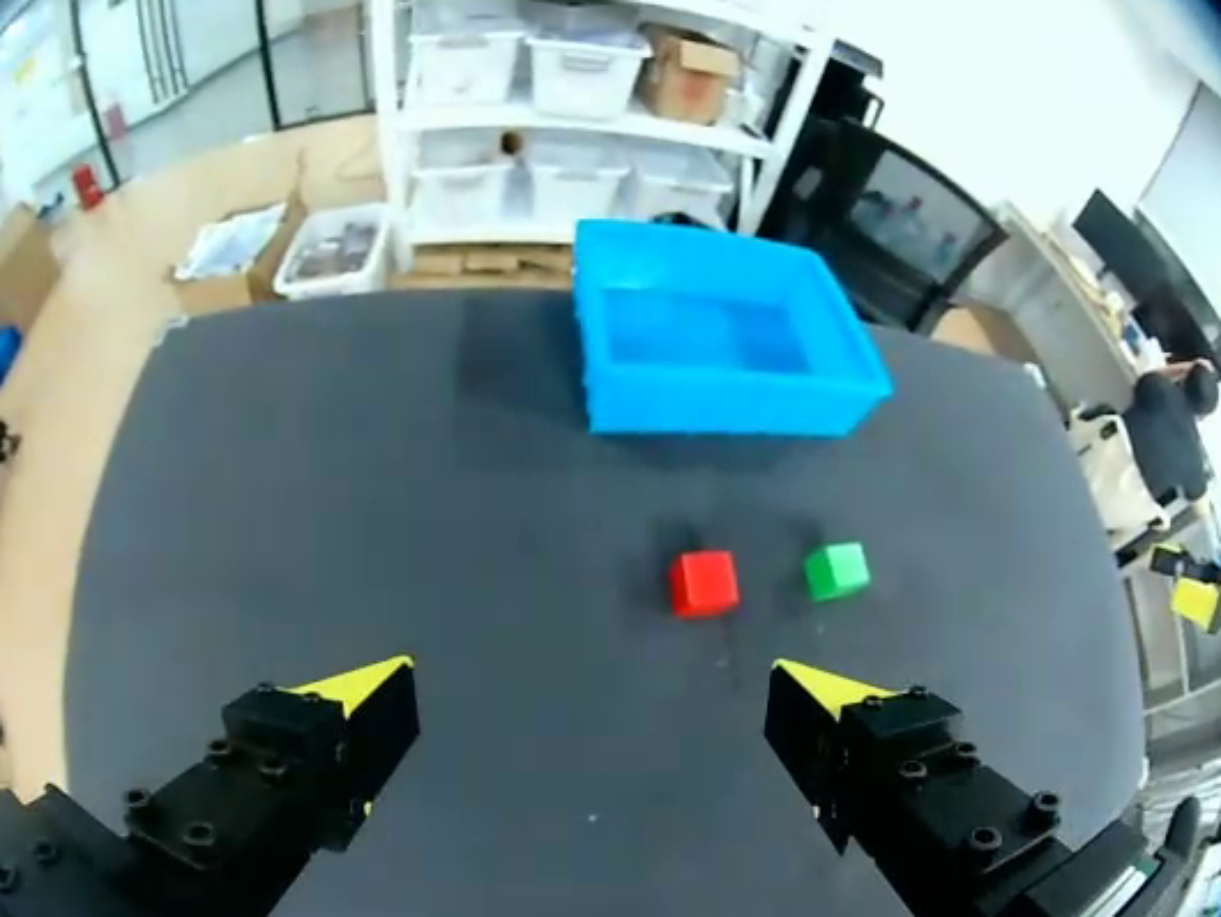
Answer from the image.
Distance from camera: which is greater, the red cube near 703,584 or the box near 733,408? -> The box.
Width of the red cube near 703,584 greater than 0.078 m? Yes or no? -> No.
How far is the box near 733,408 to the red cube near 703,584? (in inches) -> 5.0 in.
